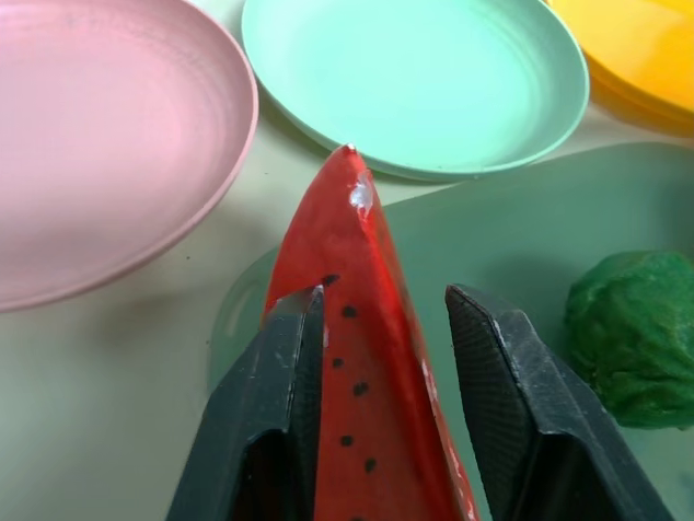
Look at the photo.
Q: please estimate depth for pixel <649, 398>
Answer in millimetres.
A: Looks like 138 mm.
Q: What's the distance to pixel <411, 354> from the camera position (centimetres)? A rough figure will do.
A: Maybe 9 cm.
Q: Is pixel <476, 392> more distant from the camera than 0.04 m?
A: Yes.
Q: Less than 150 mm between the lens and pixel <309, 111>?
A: No.
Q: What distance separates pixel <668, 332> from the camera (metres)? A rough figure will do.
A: Roughly 0.13 m.
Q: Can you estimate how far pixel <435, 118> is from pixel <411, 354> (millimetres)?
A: Roughly 192 mm.
